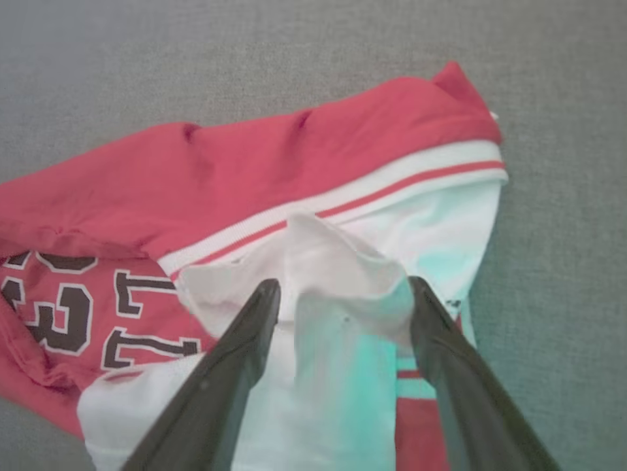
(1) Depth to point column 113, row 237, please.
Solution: approximately 17.0 centimeters
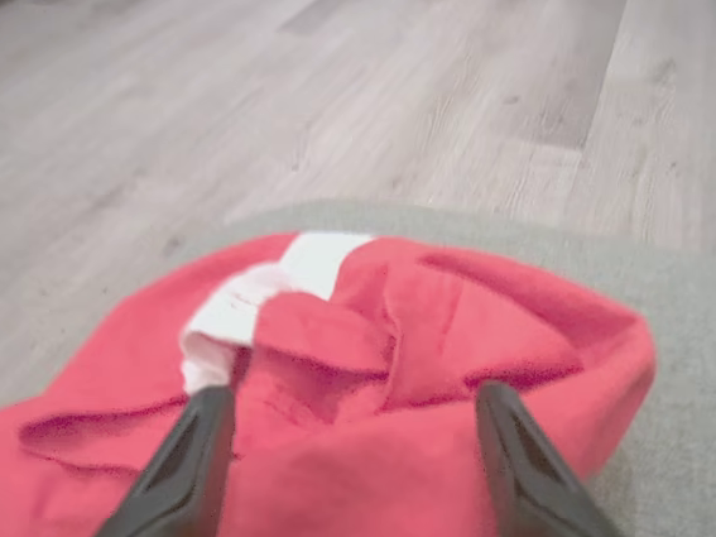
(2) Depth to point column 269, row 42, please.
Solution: approximately 148.8 centimeters
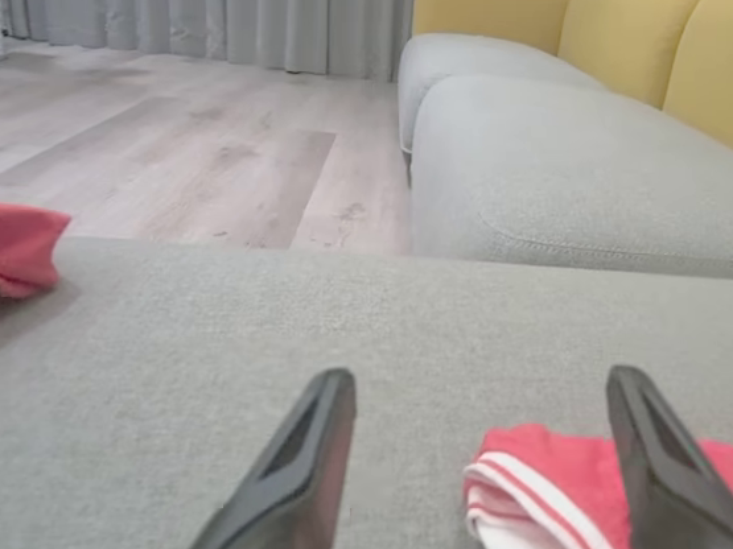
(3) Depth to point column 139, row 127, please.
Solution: approximately 219.7 centimeters
